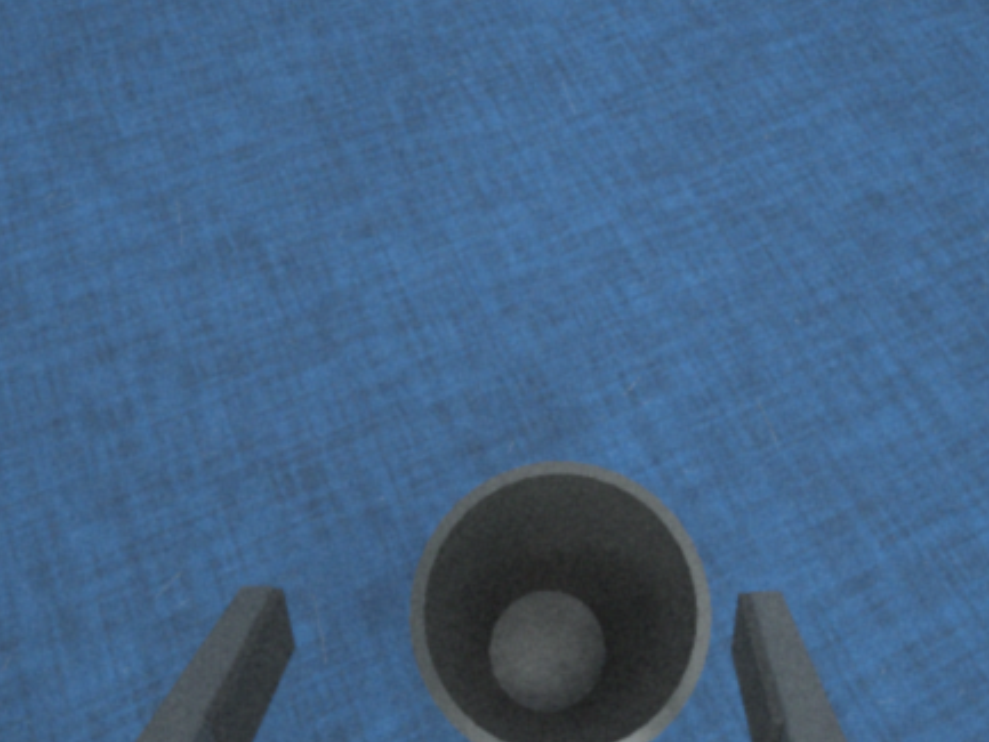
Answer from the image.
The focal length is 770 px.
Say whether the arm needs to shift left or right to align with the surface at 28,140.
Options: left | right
left
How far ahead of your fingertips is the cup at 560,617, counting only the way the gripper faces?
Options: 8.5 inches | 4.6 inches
4.6 inches
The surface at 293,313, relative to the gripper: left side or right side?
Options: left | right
left
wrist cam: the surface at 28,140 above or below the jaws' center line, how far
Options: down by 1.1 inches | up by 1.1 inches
up by 1.1 inches
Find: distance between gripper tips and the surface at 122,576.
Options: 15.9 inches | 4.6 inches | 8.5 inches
8.5 inches
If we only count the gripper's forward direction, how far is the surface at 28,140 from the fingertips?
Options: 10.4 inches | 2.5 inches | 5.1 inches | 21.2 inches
10.4 inches
